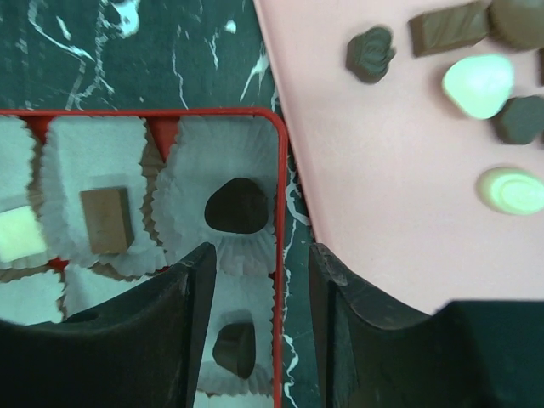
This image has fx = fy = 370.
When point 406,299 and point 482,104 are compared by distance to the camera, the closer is point 482,104.
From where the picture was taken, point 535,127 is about 193 mm away.
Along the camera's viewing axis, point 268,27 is 196 mm out.
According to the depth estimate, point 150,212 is 194 mm from the camera.
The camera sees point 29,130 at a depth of 193 mm.
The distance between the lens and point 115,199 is 198 mm.
